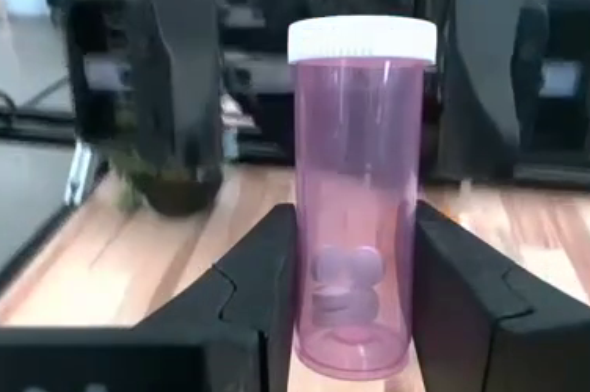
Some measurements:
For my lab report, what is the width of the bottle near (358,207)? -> Best guess: 2.1 cm.
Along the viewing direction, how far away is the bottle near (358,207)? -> Close to 9.0 cm.
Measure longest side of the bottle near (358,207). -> Looks like 5.8 cm.
